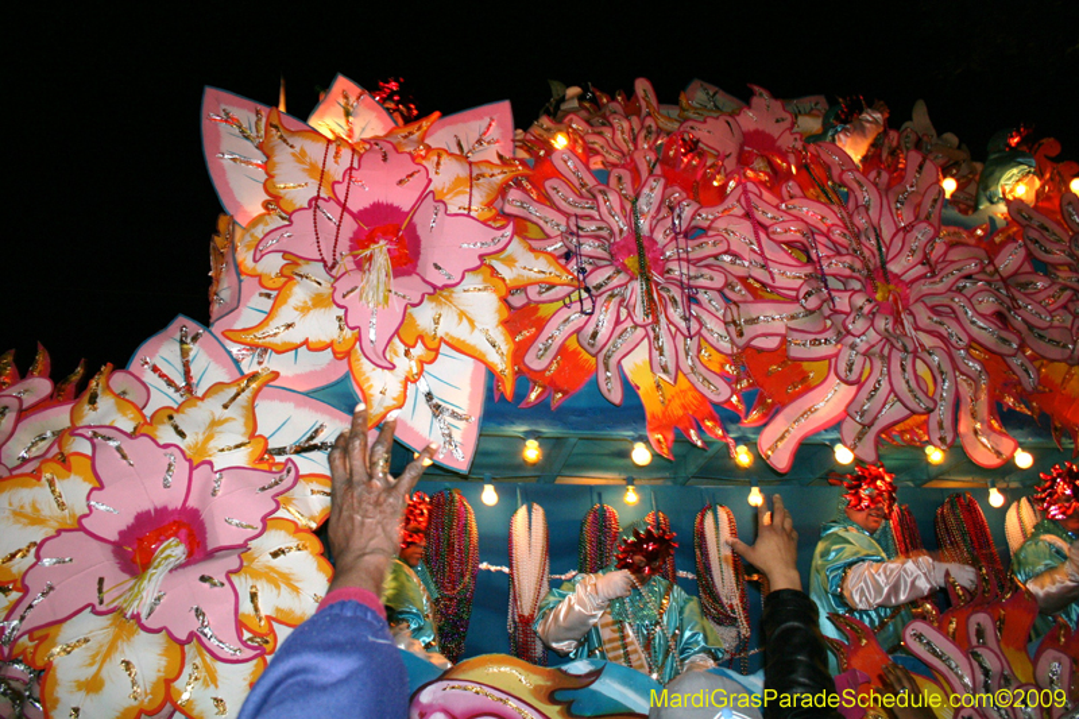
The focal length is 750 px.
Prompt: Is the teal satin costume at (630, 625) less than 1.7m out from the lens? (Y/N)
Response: N

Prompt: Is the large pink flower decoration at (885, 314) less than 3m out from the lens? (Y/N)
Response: Y

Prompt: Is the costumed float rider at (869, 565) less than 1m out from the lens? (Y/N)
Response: N

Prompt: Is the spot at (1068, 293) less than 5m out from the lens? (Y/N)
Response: Y

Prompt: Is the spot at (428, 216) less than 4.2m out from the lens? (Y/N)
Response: Y

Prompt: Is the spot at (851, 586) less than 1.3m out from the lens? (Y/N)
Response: N

